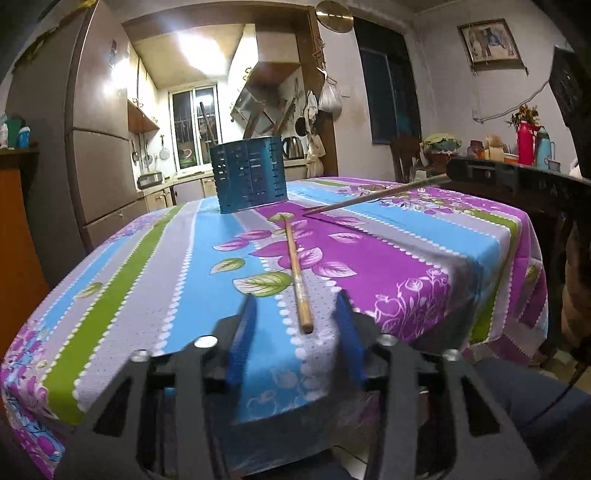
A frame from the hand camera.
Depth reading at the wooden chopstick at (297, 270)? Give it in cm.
approx. 16.6 cm
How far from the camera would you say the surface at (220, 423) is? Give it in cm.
approx. 8.2 cm
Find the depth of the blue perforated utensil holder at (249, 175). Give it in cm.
approx. 41.7 cm
